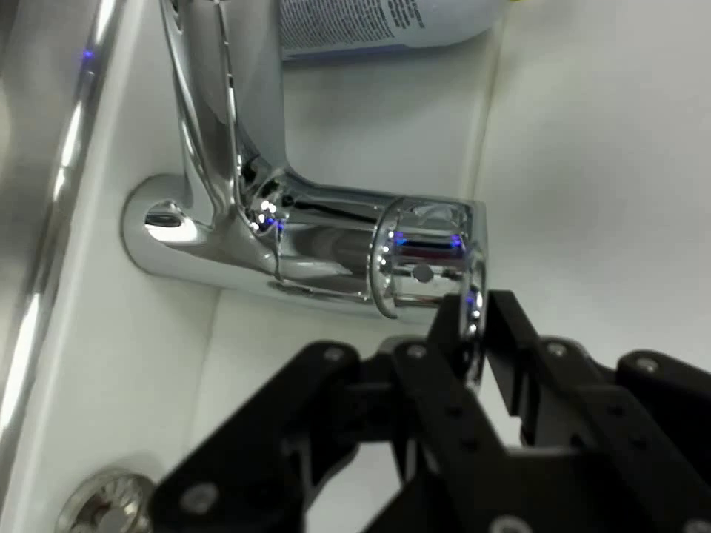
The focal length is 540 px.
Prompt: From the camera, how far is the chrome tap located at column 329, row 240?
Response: 8.8 inches

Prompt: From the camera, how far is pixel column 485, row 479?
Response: 3.1 inches

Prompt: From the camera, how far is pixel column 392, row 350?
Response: 4.9 inches

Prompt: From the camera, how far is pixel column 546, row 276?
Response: 10.3 inches

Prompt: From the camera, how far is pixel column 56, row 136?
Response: 11.7 inches

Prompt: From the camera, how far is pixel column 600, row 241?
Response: 9.9 inches

